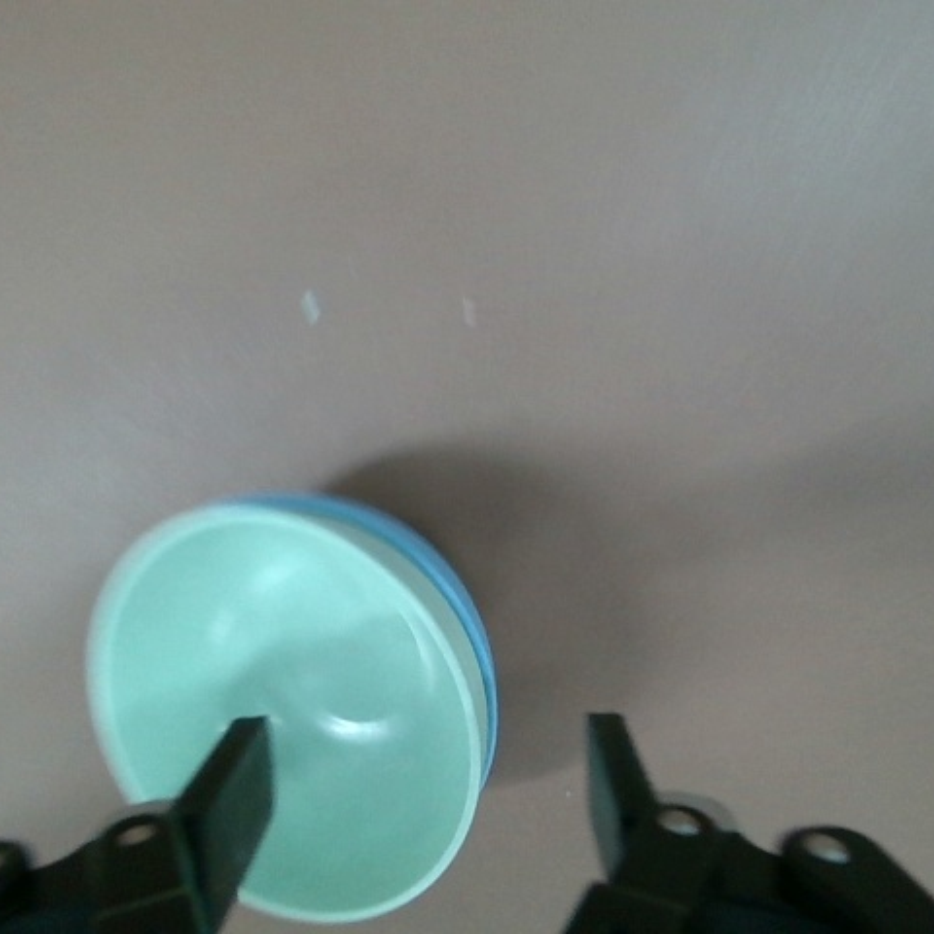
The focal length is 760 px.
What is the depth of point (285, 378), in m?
0.265
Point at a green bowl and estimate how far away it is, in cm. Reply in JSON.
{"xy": [246, 611], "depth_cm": 23.5}
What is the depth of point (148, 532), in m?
0.280
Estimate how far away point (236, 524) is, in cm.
21.5
